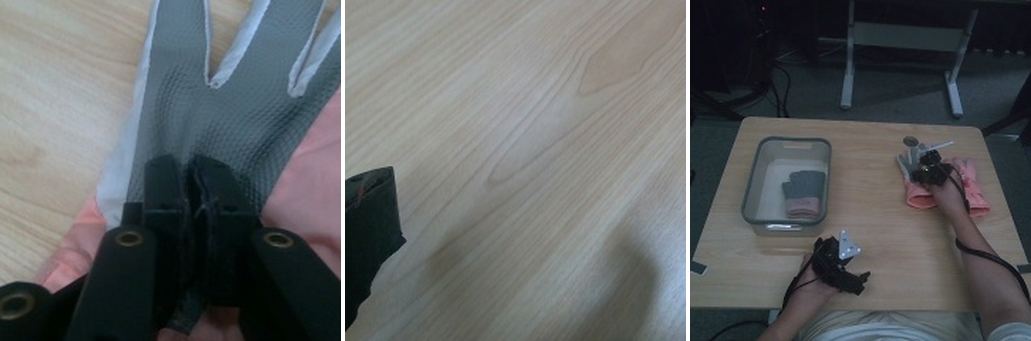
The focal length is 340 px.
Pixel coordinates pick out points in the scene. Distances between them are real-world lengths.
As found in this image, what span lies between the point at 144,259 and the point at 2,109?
0.342 feet

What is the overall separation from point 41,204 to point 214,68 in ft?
0.279

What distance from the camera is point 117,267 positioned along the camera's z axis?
63mm

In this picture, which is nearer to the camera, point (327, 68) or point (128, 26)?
point (327, 68)

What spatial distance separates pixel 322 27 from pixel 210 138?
0.252 feet

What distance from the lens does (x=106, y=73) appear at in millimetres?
144

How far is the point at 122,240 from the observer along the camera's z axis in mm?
73

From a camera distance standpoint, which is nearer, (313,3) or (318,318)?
(318,318)

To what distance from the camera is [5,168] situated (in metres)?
0.128

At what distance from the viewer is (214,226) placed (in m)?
0.077

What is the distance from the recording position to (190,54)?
127mm

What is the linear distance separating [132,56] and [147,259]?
106 mm

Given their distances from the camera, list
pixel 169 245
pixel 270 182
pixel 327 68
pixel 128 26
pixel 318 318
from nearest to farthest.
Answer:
pixel 318 318 < pixel 169 245 < pixel 270 182 < pixel 327 68 < pixel 128 26

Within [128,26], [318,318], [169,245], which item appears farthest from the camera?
[128,26]

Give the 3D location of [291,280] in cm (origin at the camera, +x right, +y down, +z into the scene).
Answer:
(2.1, 1.9, 6.2)

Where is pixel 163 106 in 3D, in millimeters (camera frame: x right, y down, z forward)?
(-3, -21, 114)

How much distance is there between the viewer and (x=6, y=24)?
15.1 cm

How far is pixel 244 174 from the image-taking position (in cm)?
11.0

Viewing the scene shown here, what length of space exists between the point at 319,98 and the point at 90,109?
0.085 meters

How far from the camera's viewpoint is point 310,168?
10.7 cm

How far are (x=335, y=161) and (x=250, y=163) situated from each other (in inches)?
0.97

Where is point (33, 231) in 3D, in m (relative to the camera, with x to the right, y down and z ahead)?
(-0.049, 0.022, 0.120)

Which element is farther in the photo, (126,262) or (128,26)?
(128,26)
